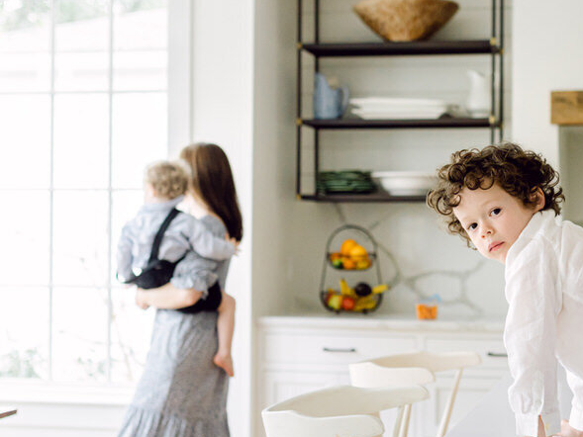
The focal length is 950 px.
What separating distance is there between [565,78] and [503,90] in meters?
0.42

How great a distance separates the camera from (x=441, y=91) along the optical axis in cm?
439

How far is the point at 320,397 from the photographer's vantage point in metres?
1.82

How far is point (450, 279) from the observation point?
4391 millimetres

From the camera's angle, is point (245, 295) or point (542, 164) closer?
point (542, 164)

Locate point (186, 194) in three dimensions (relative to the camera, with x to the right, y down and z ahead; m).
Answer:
(-0.36, -0.08, 3.35)

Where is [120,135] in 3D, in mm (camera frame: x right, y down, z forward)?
(-750, -367, 4320)

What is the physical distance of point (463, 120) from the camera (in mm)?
4026

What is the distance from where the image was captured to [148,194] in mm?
3327

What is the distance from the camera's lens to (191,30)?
4.09 meters

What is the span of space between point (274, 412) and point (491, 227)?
1.57ft

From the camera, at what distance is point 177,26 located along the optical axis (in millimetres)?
4125

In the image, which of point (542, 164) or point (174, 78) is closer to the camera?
point (542, 164)

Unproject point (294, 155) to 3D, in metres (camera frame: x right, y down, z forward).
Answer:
(0.02, -0.30, 4.51)

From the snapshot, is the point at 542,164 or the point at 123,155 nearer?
the point at 542,164

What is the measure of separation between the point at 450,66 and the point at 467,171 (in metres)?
2.92

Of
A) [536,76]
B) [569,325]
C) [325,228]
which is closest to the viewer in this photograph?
[569,325]

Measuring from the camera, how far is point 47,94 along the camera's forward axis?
441 centimetres

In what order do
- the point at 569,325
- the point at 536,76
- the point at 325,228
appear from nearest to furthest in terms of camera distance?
the point at 569,325
the point at 536,76
the point at 325,228

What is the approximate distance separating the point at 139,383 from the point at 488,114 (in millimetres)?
1875

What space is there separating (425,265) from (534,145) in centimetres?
88

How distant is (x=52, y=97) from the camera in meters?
4.40

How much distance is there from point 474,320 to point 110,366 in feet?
5.29
